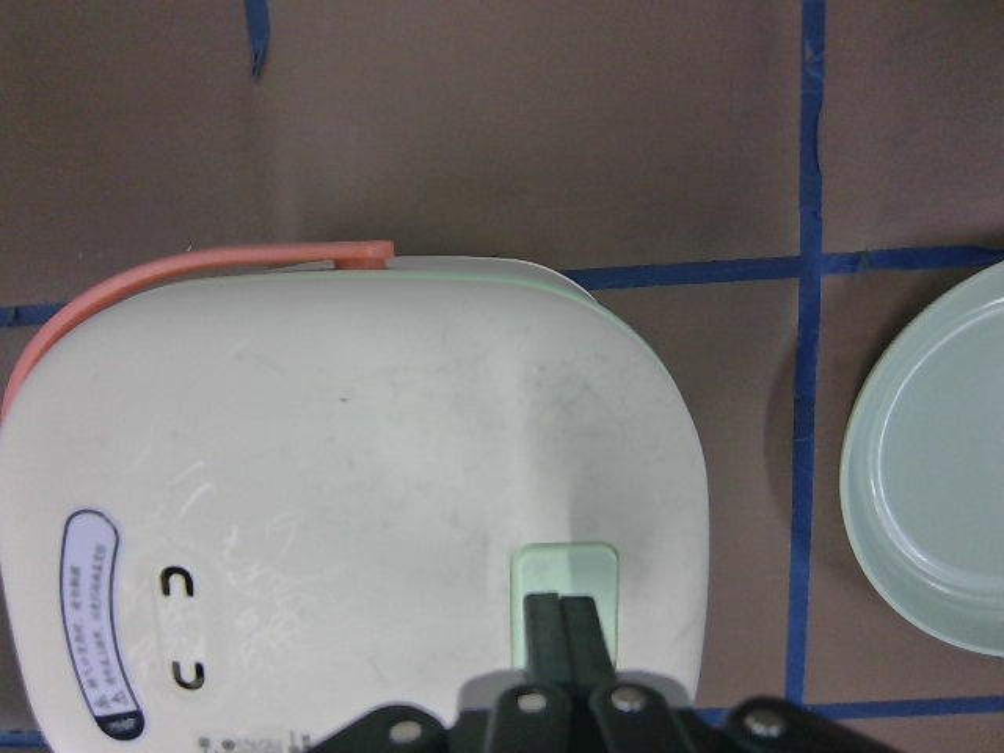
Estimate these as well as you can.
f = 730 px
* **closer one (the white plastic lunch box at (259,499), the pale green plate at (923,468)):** The white plastic lunch box
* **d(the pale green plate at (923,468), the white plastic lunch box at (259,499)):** 0.31 m
